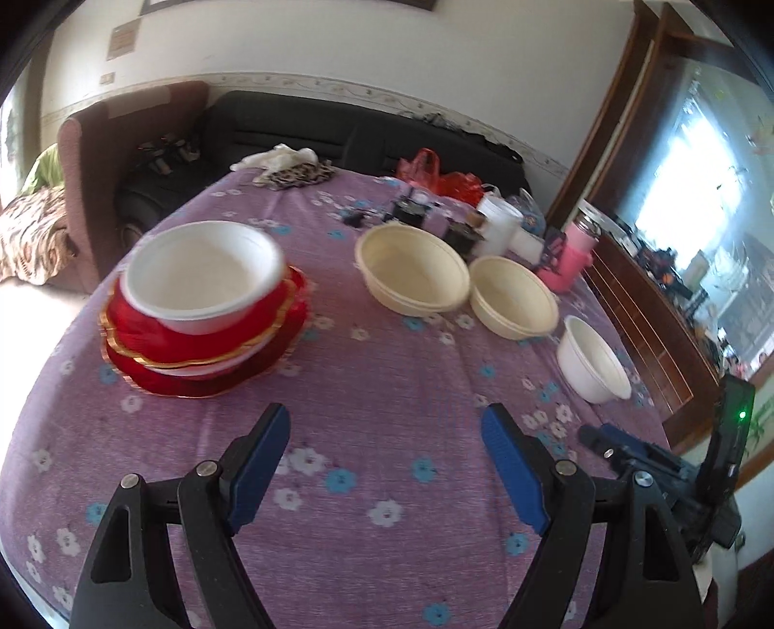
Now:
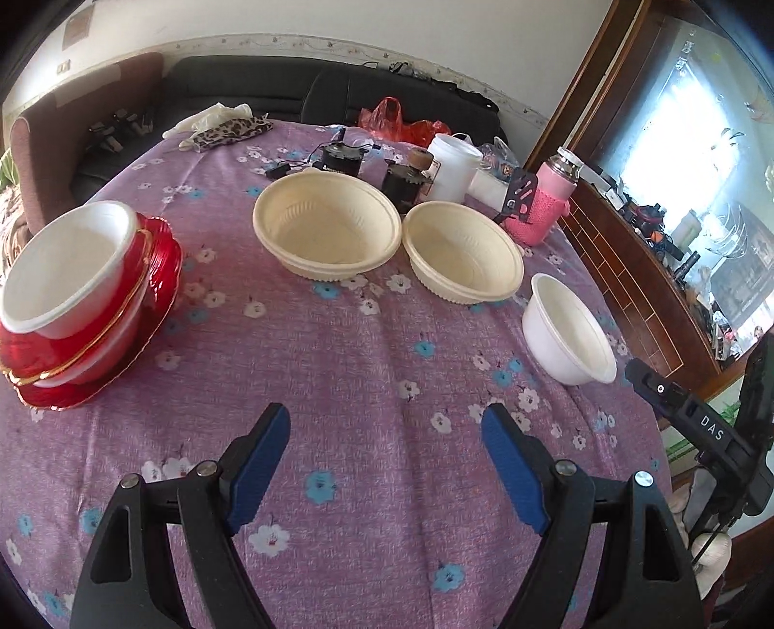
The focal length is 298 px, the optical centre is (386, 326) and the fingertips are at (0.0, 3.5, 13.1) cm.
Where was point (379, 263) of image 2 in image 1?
[456, 304]
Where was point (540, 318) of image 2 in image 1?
[572, 349]
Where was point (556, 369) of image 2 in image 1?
[584, 390]
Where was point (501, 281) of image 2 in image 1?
[541, 321]
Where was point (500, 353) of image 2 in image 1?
[541, 378]
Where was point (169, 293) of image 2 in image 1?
[300, 313]
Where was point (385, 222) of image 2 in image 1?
[456, 272]
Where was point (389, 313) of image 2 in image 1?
[460, 344]
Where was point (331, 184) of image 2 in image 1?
[412, 237]
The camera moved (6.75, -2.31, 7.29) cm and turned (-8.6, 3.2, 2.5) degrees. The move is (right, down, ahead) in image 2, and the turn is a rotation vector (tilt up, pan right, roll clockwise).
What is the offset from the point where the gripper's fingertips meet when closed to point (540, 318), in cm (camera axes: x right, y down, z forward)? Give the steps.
Same point in image 1: (572, 349)
Lens distortion: too large to triangulate
Estimated depth ≈ 26.9 cm
Right of the camera ≈ 15.3 cm
Down from the camera ≈ -0.8 cm
From the fingertips = (right, down, depth) - fingertips = (15.3, -0.8, 26.9) - (0.0, 3.5, 13.1) = (15.3, -4.3, 13.8) cm
Between the fingers? no
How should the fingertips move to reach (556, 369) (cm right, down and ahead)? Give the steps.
Same point in image 1: (584, 390)
Lens distortion: too large to triangulate
Estimated depth ≈ 26.8 cm
Right of the camera ≈ 17.4 cm
Down from the camera ≈ 4.4 cm
From the fingertips = (right, down, depth) - fingertips = (17.4, 4.4, 26.8) - (0.0, 3.5, 13.1) = (17.4, 0.9, 13.7) cm
Between the fingers? no
